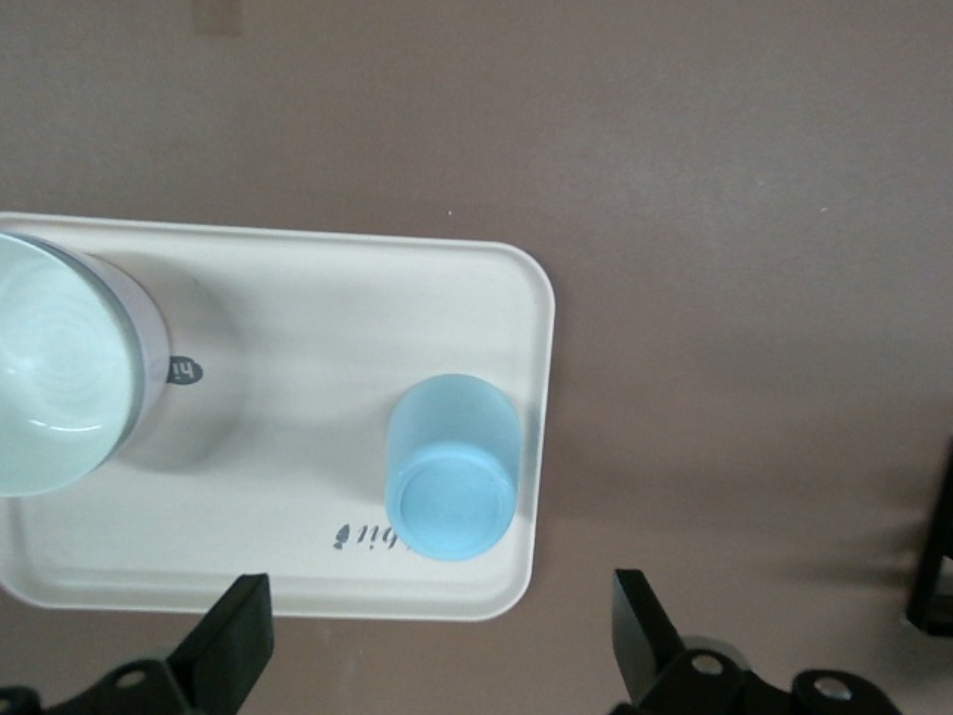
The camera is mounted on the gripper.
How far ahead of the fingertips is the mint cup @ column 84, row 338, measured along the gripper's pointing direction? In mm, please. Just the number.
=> 125
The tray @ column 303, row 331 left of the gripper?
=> Yep.
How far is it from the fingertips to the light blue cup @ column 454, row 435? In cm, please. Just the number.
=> 9.3
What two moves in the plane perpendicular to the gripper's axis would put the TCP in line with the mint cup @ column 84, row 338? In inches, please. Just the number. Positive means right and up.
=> [-7.4, 2.5]
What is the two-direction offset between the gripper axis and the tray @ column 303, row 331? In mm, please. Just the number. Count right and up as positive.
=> [-85, 67]
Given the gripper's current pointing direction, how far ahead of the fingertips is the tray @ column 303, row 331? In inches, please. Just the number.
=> 5.9
